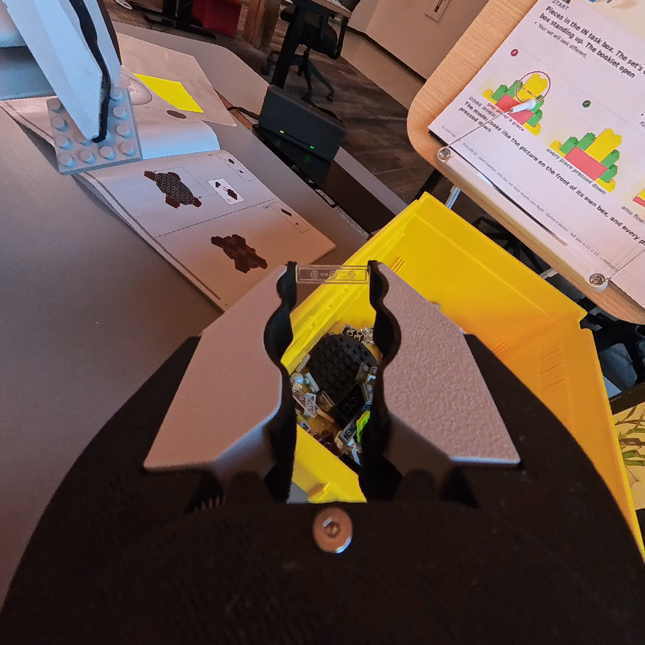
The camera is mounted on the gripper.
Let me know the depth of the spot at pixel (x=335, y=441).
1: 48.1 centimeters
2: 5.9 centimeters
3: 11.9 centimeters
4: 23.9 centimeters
4
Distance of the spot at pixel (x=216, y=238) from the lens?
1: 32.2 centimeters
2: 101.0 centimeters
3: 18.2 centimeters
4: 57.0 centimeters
1
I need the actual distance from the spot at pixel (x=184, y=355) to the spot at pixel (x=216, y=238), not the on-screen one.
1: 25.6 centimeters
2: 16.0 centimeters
1
